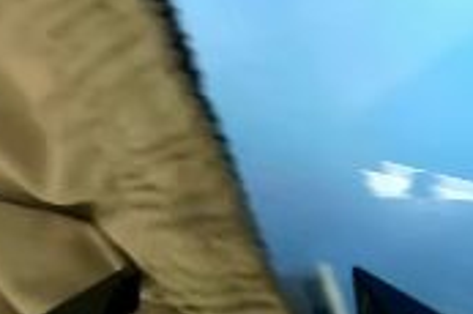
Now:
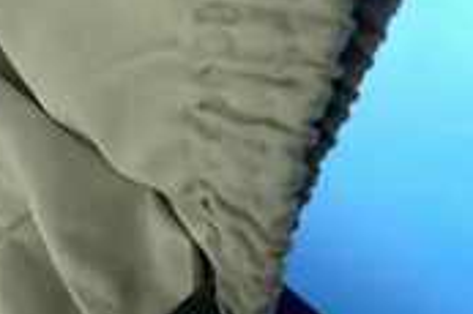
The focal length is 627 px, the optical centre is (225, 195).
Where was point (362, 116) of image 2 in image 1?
[213, 58]
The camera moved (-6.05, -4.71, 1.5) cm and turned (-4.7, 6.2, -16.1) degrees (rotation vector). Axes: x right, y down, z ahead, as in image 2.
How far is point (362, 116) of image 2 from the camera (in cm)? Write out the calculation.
Same point in image 1: (213, 58)
Lens distortion: small
Without the rotation = (213, 58) rotated by (4.7, -6.2, 16.1) degrees = (192, -5)
Shift in x = 192 - 362 = -170 px
Pixels from centre = 192 - 225 = -33 px
Depth = (focal length * move right - pixels from centre * move ahead) / shift = (627 * (-6.05) - (-33) * 1.5) / (-170) = (-3793.35 - (-49.5)) / (-170) = -3743.85 / (-170) = 22.0 cm
